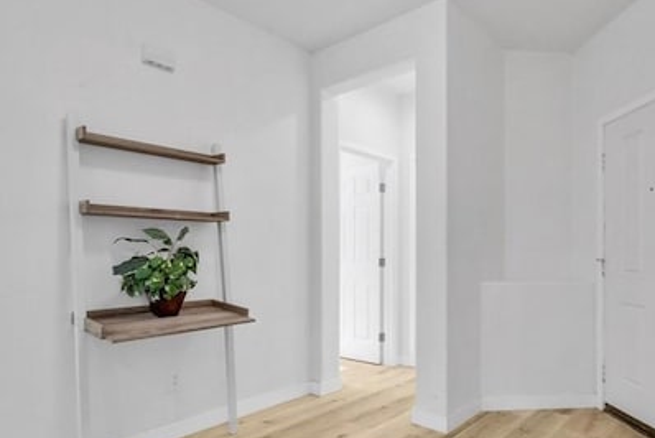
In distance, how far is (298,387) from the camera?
3.44 m

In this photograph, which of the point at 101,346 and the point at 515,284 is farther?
the point at 515,284

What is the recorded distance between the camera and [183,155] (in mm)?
2791

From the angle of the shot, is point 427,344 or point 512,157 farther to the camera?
point 512,157

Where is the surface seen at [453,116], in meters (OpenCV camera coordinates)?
(0.80, -0.64, 2.89)

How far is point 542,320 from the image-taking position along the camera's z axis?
3.08 meters

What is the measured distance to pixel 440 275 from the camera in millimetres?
2807

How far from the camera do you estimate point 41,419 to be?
2273mm

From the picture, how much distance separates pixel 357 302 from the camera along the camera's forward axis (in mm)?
4685

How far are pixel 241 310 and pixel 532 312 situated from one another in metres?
1.99

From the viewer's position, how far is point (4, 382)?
86.1 inches

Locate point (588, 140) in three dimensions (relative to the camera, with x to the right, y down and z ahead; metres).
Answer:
(1.92, -0.57, 3.25)

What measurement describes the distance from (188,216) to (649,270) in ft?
9.04

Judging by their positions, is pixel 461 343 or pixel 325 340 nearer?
pixel 461 343

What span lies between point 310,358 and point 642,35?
10.3 ft

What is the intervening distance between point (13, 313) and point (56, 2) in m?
1.53

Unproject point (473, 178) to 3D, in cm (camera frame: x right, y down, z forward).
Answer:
(100, -27, 306)

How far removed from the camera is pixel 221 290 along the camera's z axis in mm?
3014

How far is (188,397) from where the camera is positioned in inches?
111

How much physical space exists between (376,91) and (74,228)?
9.66ft

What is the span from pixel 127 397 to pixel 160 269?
0.76 meters
